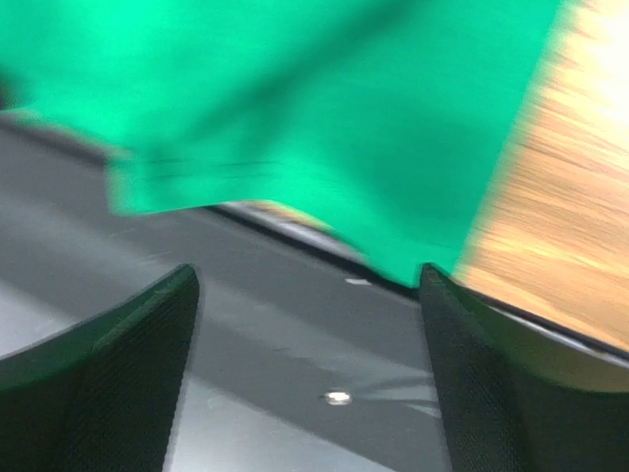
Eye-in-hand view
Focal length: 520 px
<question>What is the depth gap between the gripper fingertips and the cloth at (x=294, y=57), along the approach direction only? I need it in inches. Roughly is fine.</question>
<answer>3 inches</answer>
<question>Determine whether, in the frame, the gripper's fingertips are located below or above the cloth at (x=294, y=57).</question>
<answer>below</answer>
